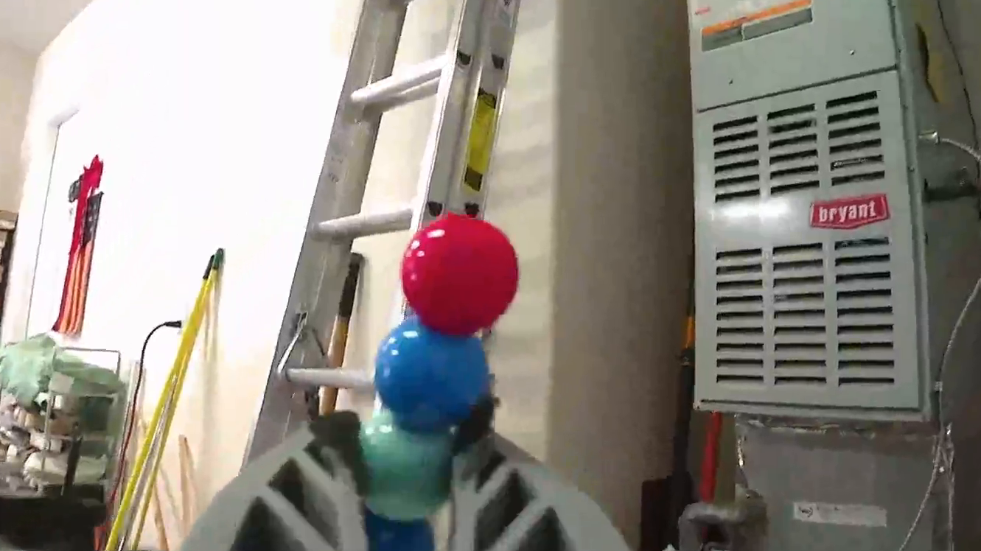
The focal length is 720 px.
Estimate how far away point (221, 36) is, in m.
2.724
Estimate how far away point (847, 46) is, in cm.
105.0
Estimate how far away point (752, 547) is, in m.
1.192
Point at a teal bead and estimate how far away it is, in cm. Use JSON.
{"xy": [409, 465], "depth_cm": 10.3}
